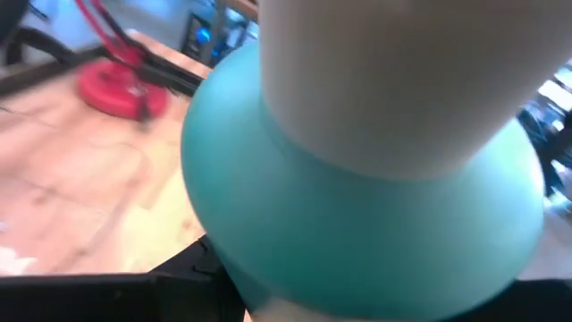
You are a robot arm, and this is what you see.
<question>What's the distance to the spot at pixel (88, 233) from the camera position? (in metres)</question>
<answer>0.320m</answer>
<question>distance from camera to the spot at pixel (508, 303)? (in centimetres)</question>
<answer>4.3cm</answer>
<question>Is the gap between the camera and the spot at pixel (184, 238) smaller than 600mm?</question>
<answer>yes</answer>
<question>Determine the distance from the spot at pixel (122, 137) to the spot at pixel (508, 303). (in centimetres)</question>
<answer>50.9cm</answer>
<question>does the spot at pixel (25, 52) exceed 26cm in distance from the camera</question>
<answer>yes</answer>
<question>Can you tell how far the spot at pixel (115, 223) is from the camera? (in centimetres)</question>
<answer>34.5cm</answer>
